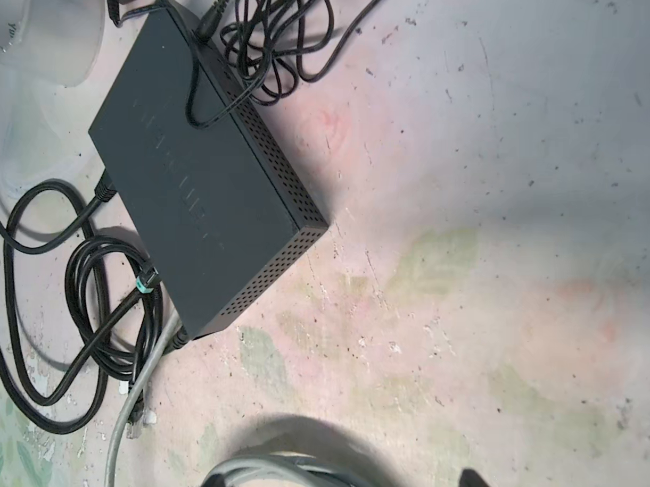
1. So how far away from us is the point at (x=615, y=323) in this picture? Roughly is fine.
5 inches
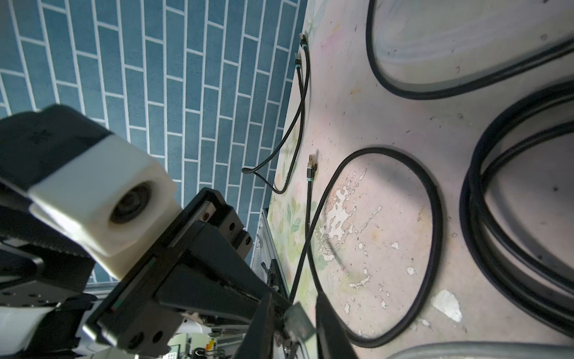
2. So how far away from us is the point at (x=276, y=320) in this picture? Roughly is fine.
4 inches
